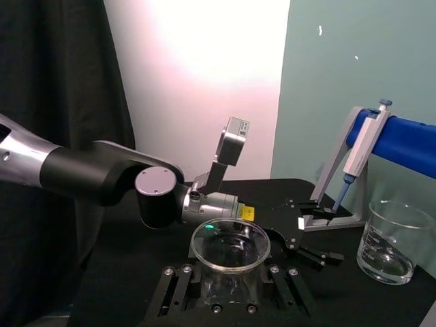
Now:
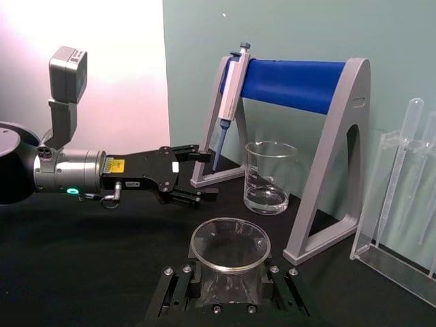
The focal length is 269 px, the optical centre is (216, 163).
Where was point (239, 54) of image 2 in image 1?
[378, 112]
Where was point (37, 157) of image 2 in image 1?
[187, 196]
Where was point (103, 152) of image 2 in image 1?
[237, 198]
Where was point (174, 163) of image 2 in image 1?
[299, 219]
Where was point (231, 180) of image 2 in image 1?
[341, 229]
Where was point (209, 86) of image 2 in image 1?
[326, 125]
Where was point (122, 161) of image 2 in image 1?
[252, 208]
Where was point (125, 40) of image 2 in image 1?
[246, 71]
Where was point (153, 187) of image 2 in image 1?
[279, 240]
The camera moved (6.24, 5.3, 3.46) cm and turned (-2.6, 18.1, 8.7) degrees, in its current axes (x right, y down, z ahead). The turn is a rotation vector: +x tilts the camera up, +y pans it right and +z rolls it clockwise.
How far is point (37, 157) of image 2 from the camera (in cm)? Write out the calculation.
Same point in image 1: (187, 196)
Lens distortion: small
With the camera's turn undone = (187, 196) rotated by (2.6, -18.1, -8.7) degrees = (101, 197)
Parallax in x = 101 - 37 = 64 px
Pixels from centre = 101 - 216 = -115 px
Depth = (focal length * move right - pixels from centre * move ahead) / parallax = (269 * 6.24 - (-115) * 3.46) / 64 = (1678.56 - (-397.9)) / 64 = 2076.46 / 64 = 32.4 cm
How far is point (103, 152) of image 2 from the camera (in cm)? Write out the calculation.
Same point in image 1: (237, 198)
Lens distortion: small
With the camera's turn undone = (237, 198) rotated by (2.6, -18.1, -8.7) degrees = (155, 189)
Parallax in x = 155 - 103 = 52 px
Pixels from centre = 155 - 216 = -61 px
Depth = (focal length * move right - pixels from centre * move ahead) / parallax = (269 * 6.24 - (-61) * 3.46) / 52 = (1678.56 - (-211.06)) / 52 = 1889.62 / 52 = 36.3 cm
